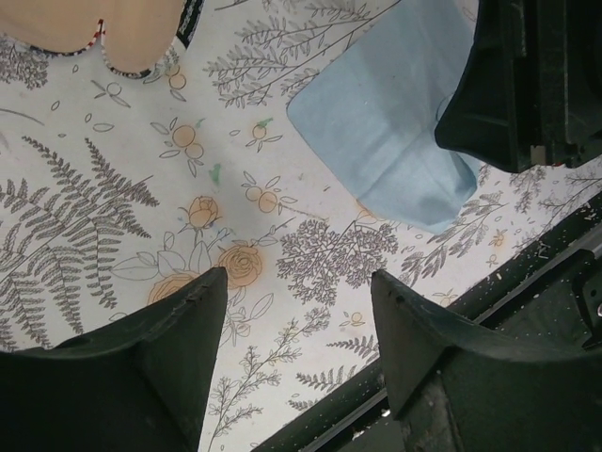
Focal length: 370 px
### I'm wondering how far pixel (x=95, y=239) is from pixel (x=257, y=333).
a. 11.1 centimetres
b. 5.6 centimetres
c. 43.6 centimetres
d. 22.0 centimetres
a

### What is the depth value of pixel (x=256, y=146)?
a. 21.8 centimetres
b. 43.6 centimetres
a

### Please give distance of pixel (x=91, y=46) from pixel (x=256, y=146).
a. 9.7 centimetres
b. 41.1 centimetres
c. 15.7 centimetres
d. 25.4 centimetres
a

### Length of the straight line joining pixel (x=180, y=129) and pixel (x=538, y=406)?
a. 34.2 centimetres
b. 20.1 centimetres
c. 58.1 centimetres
b

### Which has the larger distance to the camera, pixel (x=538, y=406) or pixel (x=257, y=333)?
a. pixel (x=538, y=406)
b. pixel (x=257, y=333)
b

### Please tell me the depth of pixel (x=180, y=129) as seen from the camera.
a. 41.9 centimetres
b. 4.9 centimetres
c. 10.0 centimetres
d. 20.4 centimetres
d

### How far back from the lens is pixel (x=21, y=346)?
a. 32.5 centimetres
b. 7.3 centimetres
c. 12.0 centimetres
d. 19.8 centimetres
d

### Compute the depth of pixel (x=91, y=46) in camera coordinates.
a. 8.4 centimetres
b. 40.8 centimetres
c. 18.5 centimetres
c

